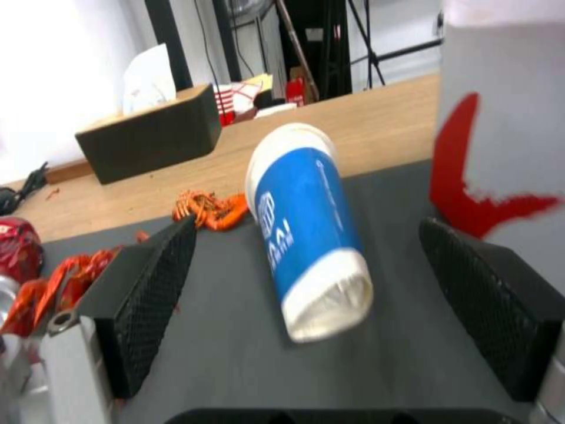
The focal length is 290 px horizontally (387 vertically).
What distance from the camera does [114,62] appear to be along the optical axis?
60.5 centimetres

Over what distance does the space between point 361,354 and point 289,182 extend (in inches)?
4.17

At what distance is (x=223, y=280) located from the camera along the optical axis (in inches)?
10.99

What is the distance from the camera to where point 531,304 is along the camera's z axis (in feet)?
0.24

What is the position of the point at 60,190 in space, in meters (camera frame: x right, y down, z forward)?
(-0.454, -0.034, 0.573)

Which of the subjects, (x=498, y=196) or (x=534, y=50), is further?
(x=498, y=196)

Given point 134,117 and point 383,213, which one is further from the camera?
point 134,117

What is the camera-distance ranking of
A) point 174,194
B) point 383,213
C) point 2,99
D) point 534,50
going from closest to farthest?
point 534,50 → point 383,213 → point 174,194 → point 2,99

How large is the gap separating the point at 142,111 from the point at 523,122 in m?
0.52

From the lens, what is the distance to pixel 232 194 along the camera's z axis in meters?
0.39

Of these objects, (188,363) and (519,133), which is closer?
(519,133)

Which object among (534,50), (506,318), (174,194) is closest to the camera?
(506,318)

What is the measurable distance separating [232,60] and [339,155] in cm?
92.6

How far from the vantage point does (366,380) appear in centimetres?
18.2

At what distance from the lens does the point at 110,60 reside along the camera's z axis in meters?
0.59

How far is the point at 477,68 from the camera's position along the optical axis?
0.574ft

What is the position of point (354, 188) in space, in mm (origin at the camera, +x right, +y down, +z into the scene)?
(81, -21, 329)

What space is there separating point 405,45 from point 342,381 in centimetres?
262.0

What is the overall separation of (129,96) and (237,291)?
413 millimetres

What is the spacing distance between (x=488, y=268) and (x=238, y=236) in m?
0.26

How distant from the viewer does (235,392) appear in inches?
7.86

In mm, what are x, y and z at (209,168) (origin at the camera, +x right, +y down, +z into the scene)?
(-124, -55, 472)

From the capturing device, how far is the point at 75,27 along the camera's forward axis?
0.52m
